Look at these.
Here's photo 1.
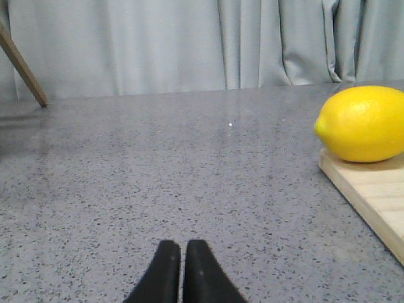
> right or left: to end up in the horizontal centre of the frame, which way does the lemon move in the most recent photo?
Left
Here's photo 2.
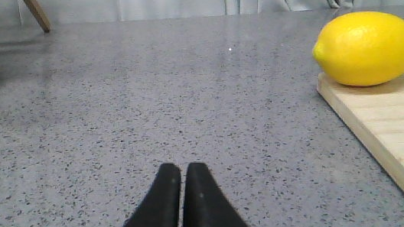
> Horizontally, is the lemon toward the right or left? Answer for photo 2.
Right
